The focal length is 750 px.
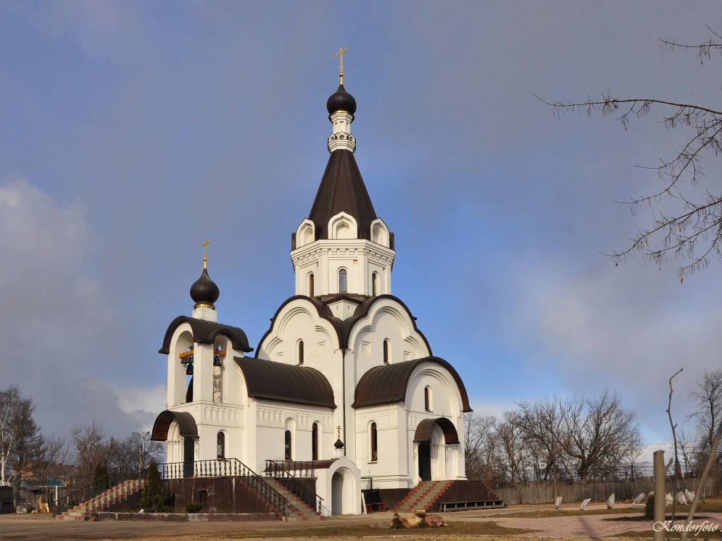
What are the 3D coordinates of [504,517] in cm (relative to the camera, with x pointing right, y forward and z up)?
(369, 1926, -634)

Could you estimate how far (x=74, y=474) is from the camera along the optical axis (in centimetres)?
6868

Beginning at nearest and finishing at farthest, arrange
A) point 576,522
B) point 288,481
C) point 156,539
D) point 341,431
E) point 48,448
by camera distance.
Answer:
point 156,539, point 576,522, point 288,481, point 341,431, point 48,448

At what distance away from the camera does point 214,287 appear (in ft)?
96.2

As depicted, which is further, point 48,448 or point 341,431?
point 48,448

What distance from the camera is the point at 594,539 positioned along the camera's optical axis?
35.6 feet

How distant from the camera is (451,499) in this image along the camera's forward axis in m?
25.7

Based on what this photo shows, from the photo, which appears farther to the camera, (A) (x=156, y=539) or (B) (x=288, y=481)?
(B) (x=288, y=481)

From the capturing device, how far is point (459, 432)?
96.6 feet

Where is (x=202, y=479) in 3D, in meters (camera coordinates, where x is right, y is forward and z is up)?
(-4.78, 22.59, -6.30)

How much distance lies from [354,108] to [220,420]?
1623 centimetres

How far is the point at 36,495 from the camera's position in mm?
38659

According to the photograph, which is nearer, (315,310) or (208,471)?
(208,471)

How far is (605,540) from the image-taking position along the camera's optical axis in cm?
1060

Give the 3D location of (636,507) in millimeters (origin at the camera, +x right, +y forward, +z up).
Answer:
(7362, 20070, -6329)

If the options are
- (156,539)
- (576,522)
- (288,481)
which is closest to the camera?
(156,539)

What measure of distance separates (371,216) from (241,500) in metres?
15.2

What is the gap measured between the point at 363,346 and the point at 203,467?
26.7ft

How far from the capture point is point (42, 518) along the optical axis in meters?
24.1

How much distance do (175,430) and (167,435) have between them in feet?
1.31

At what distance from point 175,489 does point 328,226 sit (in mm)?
12976

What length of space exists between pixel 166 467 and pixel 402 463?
318 inches

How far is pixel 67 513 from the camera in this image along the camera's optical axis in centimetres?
2318
